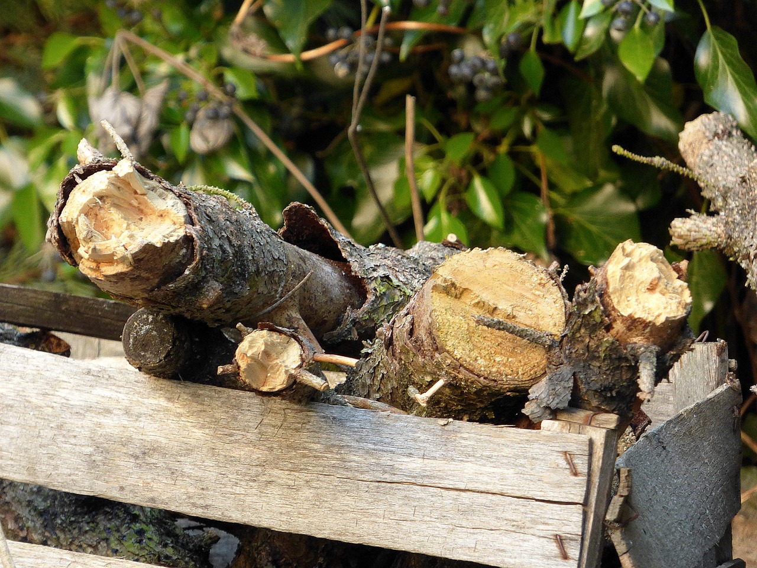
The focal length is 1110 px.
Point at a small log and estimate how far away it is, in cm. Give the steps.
Location: (465, 341)
Edges: (349, 394), (558, 278)
Size in pixels = √((558 - 349)² + (394 - 278)²) = 239 px
Physical size ≈ 15.7 cm
Depth = focal length · physical size / size in pixels = 1110 · 15.7 / 239 = 72.9 cm
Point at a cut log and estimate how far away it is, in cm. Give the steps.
Location: (227, 256)
Edges: (54, 213), (408, 298)
Size in pixels = √((408 - 54)² + (298 - 213)²) = 364 px
Physical size ≈ 23.0 cm
Depth = focal length · physical size / size in pixels = 1110 · 23.0 / 364 = 70.1 cm
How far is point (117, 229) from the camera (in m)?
0.650
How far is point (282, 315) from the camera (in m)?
0.803
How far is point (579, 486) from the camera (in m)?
0.682
